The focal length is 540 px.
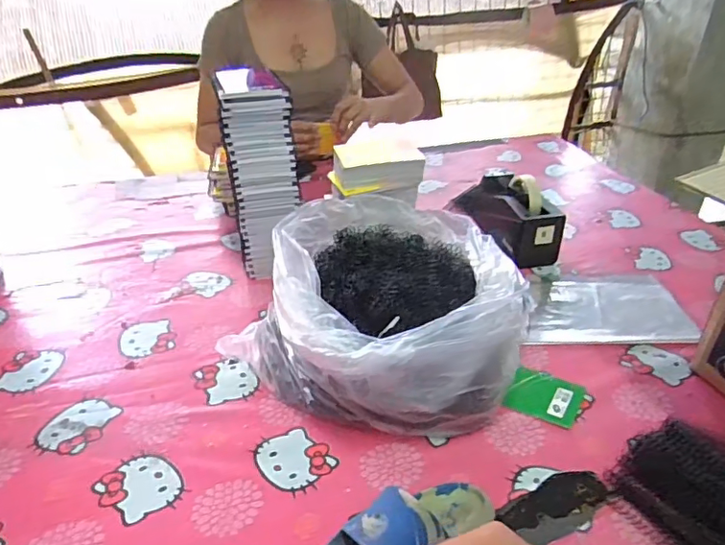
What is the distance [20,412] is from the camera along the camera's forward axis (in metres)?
0.642

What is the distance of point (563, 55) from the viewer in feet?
6.769

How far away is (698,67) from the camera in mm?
1907

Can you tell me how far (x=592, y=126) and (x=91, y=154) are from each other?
202.7cm

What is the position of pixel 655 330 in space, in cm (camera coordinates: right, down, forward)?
(41.4, 8.4, 74.5)

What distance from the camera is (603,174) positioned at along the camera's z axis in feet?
4.181

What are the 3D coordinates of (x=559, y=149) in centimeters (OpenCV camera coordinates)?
(50.8, -30.9, 140.2)

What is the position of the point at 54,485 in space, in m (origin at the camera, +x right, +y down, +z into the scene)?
(-0.314, 0.220, 0.551)

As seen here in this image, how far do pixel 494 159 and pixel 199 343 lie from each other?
2.990ft

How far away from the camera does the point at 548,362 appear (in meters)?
0.693

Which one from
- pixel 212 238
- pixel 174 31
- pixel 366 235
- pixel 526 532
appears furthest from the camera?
pixel 174 31

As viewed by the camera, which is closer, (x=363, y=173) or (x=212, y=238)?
(x=363, y=173)

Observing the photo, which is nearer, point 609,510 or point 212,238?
point 609,510

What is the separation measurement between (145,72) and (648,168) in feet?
6.052

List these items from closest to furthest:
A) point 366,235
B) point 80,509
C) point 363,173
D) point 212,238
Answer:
point 80,509 < point 366,235 < point 363,173 < point 212,238

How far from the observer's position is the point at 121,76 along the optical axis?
1.694 metres

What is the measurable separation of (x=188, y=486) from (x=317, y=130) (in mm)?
869

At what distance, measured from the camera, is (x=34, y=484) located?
55.3 cm

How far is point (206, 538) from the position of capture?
19.47 inches

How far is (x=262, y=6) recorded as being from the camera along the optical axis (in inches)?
50.78

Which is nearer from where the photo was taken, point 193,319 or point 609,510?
point 609,510

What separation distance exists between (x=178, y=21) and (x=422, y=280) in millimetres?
1394

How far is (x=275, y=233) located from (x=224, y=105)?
0.205 m
